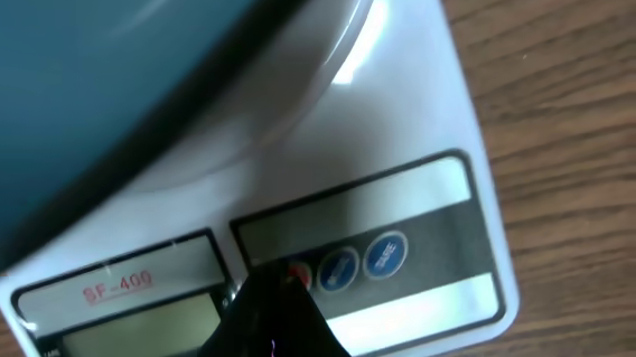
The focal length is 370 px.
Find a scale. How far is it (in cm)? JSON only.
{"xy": [324, 177], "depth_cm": 10.0}
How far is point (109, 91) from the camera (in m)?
0.098
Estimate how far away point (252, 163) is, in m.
0.100
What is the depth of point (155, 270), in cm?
10.7
